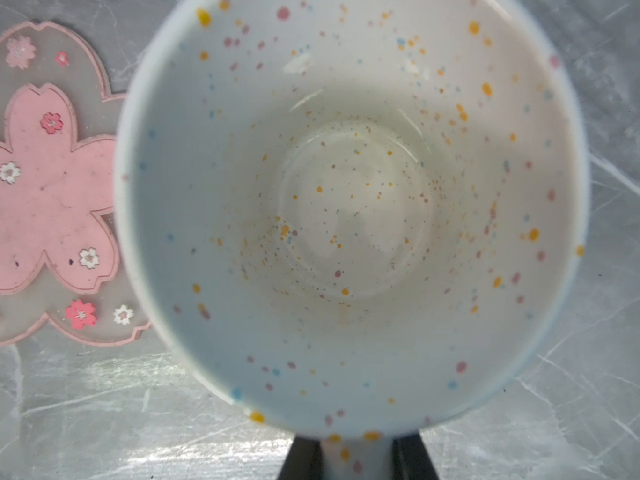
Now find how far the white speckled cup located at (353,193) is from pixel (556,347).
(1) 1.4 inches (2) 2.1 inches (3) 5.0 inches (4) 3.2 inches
3
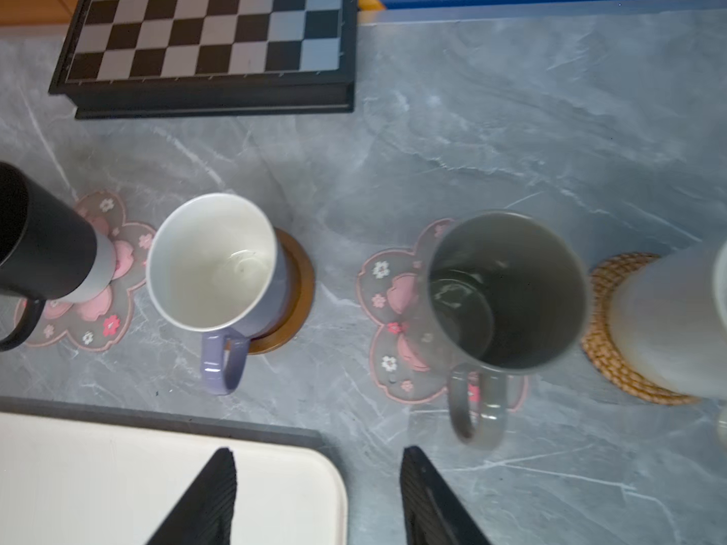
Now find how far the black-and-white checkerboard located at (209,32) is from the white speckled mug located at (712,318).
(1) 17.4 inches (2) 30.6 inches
1
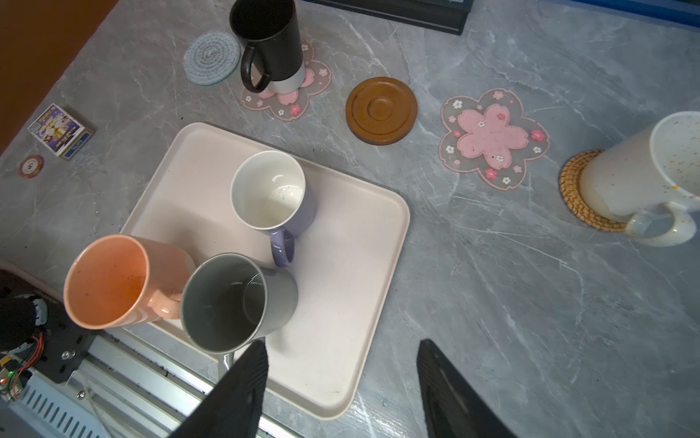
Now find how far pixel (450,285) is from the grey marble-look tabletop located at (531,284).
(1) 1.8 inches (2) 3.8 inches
2
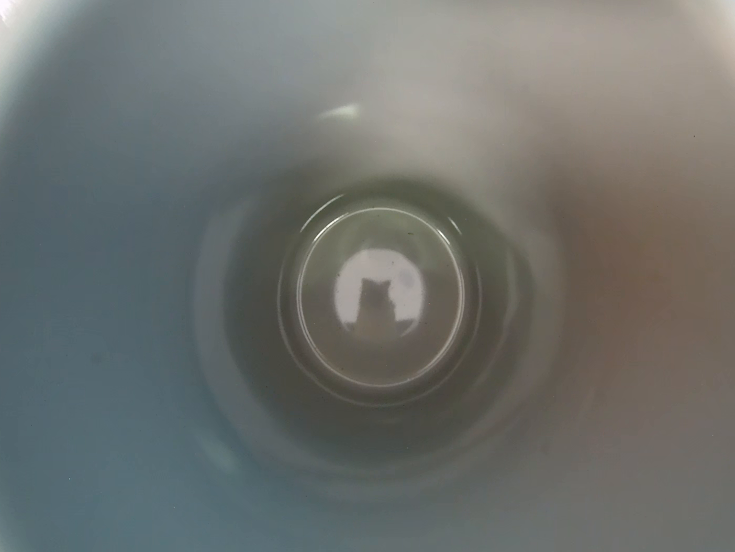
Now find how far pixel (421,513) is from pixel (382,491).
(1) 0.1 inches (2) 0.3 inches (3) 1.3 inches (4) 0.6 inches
3
